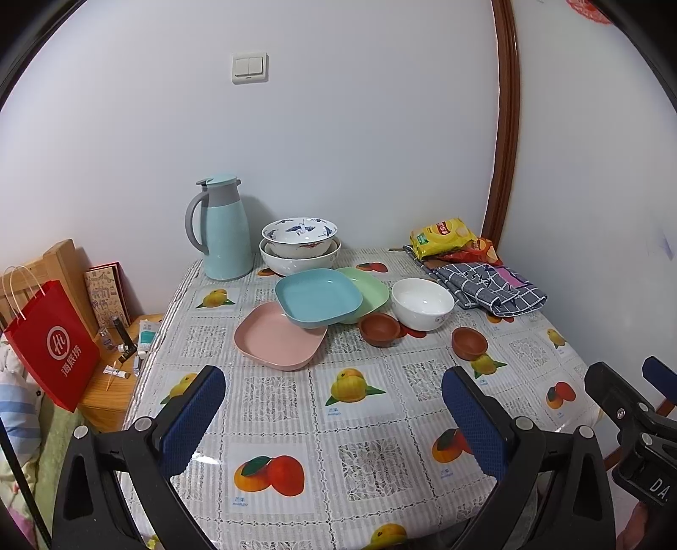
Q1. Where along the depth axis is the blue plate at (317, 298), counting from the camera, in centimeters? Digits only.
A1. 47.2

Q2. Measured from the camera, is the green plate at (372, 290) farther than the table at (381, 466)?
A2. Yes.

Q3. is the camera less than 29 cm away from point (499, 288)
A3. No.

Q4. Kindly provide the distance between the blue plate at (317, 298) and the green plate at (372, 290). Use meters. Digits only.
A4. 0.124

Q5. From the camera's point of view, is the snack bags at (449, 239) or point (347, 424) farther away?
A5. snack bags at (449, 239)

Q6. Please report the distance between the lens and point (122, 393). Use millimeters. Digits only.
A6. 449

